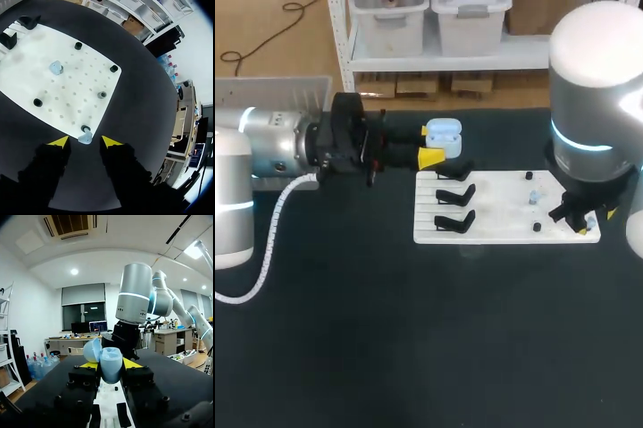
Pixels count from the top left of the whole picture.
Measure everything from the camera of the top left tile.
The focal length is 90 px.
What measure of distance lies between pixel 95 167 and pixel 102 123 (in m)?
0.087

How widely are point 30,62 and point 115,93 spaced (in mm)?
167

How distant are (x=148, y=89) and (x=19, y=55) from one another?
0.306 meters

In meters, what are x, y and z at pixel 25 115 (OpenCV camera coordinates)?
(-0.119, 0.015, 0.100)

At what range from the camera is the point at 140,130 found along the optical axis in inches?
8.39

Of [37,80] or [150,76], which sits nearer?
[37,80]

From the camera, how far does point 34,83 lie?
0.347 ft

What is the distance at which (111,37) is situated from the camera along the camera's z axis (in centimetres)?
19.5

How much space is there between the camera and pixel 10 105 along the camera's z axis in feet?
0.283

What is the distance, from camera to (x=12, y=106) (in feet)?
0.289

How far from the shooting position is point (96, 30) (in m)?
0.175

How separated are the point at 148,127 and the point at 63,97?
21.6 cm

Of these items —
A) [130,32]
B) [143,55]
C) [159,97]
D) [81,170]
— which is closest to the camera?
[81,170]

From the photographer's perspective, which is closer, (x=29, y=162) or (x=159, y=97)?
(x=29, y=162)

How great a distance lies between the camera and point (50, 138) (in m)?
0.117

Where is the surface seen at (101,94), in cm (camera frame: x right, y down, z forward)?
(-0.8, -1.9, 15.4)

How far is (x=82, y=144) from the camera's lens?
14.3 cm
